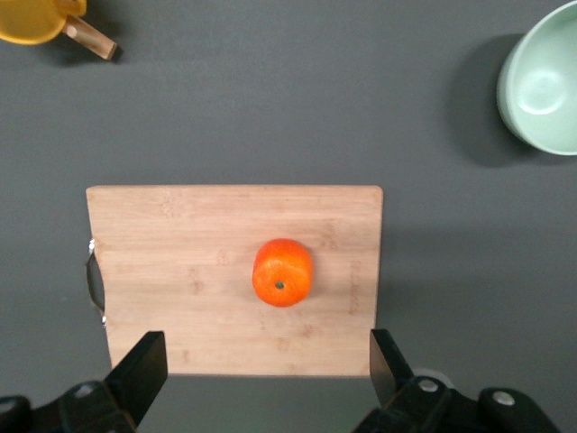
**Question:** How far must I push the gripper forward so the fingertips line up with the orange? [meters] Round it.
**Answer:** 0.19 metres along the approach axis.

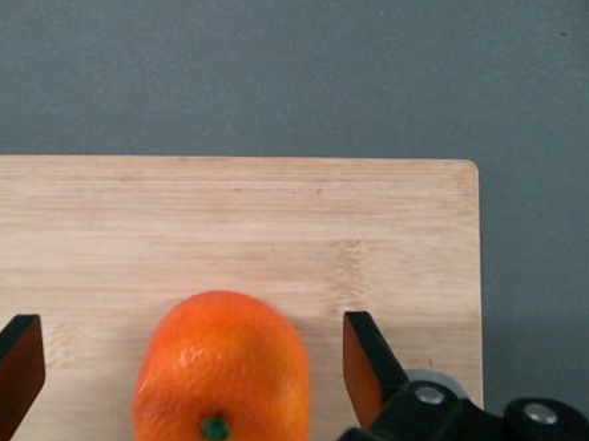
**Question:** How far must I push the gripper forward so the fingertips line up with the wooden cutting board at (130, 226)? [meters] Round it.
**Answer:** 0.06 metres along the approach axis.

